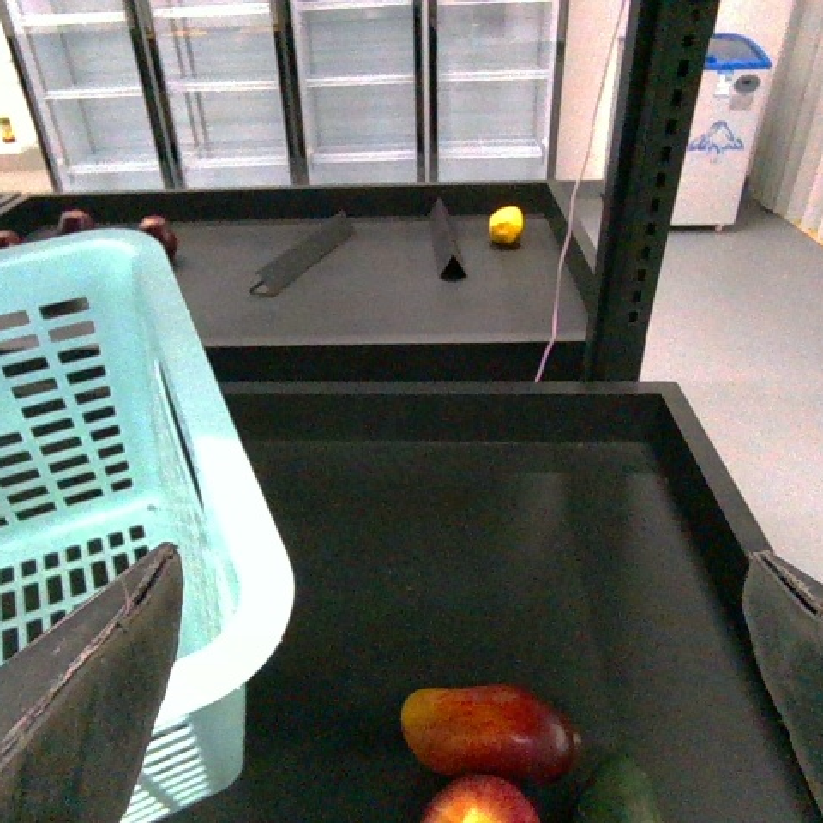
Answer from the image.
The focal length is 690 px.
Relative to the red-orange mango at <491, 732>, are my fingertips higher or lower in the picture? Higher.
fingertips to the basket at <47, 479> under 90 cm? Yes.
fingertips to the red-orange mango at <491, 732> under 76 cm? Yes.
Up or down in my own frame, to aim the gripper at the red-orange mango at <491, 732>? Down.
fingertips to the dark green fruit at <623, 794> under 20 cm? No.
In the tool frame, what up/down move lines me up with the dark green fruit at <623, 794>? Down: 34.5 cm.
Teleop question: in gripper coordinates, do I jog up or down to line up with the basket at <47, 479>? Down.
